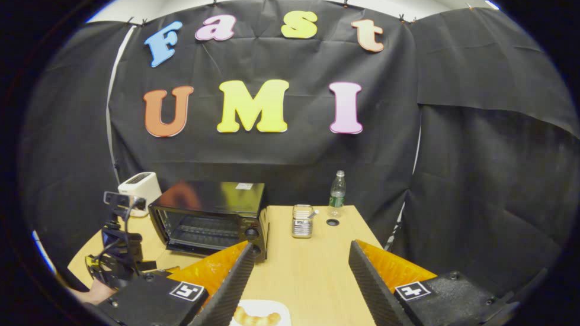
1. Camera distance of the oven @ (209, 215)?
It's about 44.2 cm away.
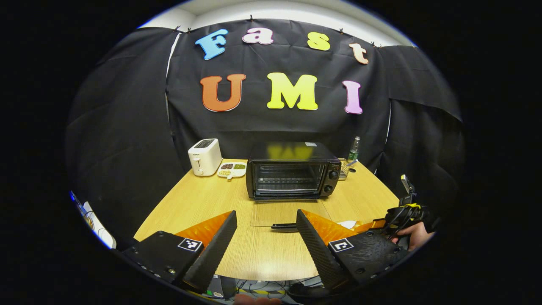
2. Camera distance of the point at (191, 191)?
It's about 49.5 cm away.
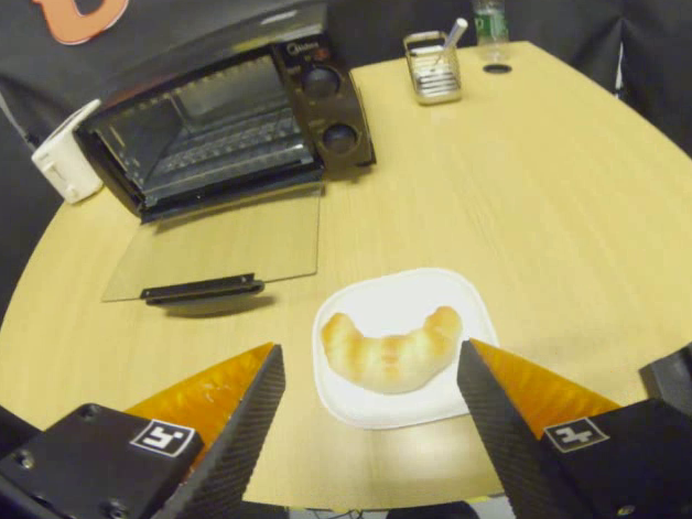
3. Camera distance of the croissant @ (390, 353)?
It's about 24.4 cm away.
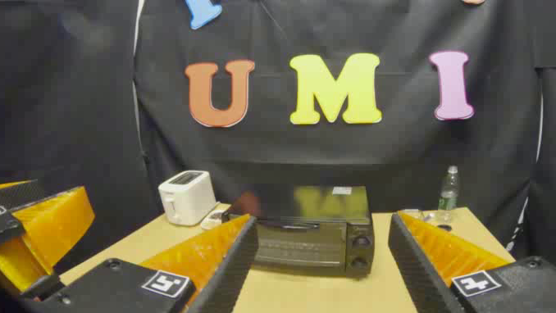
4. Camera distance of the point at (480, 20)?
It's about 73.2 cm away.
